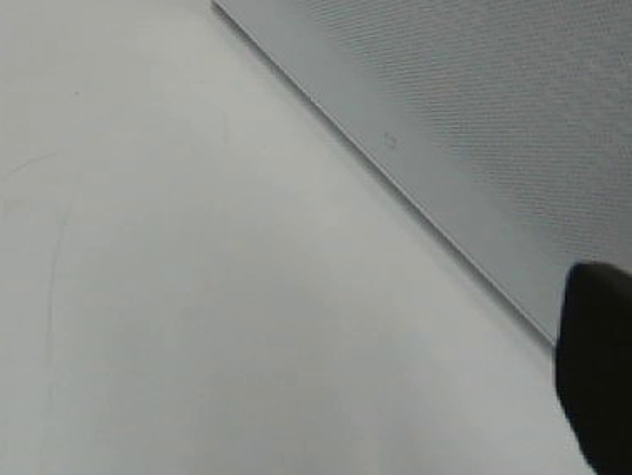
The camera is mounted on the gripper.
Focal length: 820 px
Where along the depth axis is pixel 621,245, counting from the camera?
(A) 647 millimetres
(B) 1230 millimetres
(C) 340 millimetres
=> (C) 340 millimetres
Looking at this photo, is pixel 584,81 or pixel 66,94 farther from where the picture was taken?
(A) pixel 66,94
(B) pixel 584,81
=> (A) pixel 66,94
Looking at this photo, what's the depth of pixel 59,270?
(A) 406 millimetres
(B) 793 millimetres
=> (A) 406 millimetres
I'm wondering how far pixel 208,388 is from pixel 66,94.
(A) 115 millimetres
(B) 359 millimetres
(C) 635 millimetres
(D) 203 millimetres
=> (D) 203 millimetres
Tell me how far into the scene pixel 256,459 sits, measured from the camera.
(A) 1073 millimetres
(B) 523 millimetres
(C) 749 millimetres
(D) 365 millimetres
=> (D) 365 millimetres
Quick one: depth of pixel 306,407?
(A) 381 millimetres
(B) 187 millimetres
=> (A) 381 millimetres
Please report the distance between the lens and pixel 208,388.
(A) 567 millimetres
(B) 381 millimetres
=> (B) 381 millimetres
